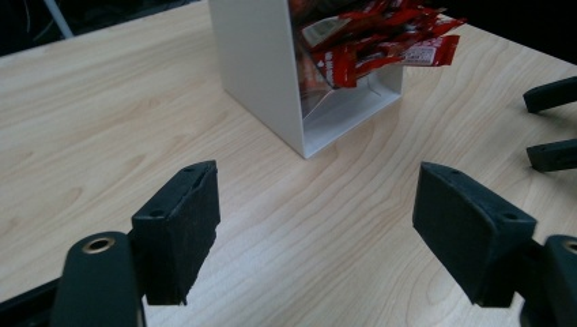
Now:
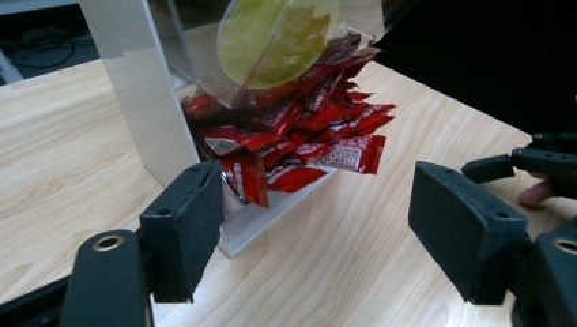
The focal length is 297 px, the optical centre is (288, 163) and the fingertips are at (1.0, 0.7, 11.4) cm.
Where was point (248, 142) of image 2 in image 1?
[348, 17]
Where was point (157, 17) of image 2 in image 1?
out of view
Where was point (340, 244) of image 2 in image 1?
[403, 155]
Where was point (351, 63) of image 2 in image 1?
out of view
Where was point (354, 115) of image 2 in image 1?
[428, 23]
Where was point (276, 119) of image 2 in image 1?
[367, 8]
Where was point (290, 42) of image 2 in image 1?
out of view
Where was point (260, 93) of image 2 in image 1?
out of view
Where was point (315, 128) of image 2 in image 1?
[396, 24]
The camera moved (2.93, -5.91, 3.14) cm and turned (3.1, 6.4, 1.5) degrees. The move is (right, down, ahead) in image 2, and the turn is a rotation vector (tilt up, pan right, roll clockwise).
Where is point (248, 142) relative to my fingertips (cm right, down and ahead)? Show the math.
Same point in image 1: (348, 17)
Lens distortion: small
Without the rotation = (348, 17) rotated by (-3.1, -6.4, -1.5) degrees = (310, 37)
Parallax in y = 37 − 142 = -105 px
Pixels from centre = 37 − 163 = -126 px
Depth = (focal length × move down − pixels from centre × move ahead) / parallax = (297 × (-5.91) − (-126) × 3.14) / (-105) = (-1755.27 − (-395.64)) / (-105) = -1359.63 / (-105) = 12.9 cm
Right of the camera = (x − centre x) × depth / focal length = (248 − 288) × 12.9 / 297 = -1.7 cm
Down from the camera = (y − centre y) × depth / focal length = (142 − 163) × 12.9 / 297 = -0.9 cm
Offset = (right, down, depth) − fingertips = (-1.7, -0.9, 12.9) − (1.0, 0.7, 11.4) = (-2.7, -1.6, 1.5) cm
Is that point where the fingertips would close? no
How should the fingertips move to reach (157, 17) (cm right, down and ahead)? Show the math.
Same point in image 1: out of view, so can't triangulate
Depth ≈ 12.5 cm
Right of the camera ≈ -5.6 cm
Down from the camera ≈ -6.3 cm
Offset = (right, down, depth) − fingertips = (-5.6, -6.3, 12.5) − (1.0, 0.7, 11.4) = (-6.6, -7.0, 1.1) cm
Is that point where the fingertips would close? no
